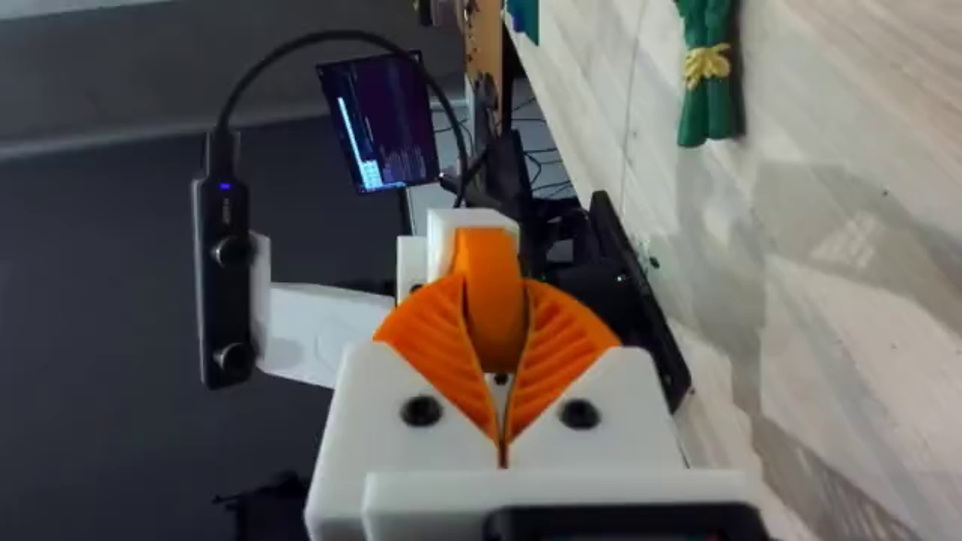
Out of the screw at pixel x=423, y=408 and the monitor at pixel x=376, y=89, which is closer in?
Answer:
The screw sits closer.
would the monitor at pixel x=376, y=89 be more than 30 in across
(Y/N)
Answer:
N
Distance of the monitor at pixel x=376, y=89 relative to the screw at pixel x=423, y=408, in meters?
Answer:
I get 2.047 m.
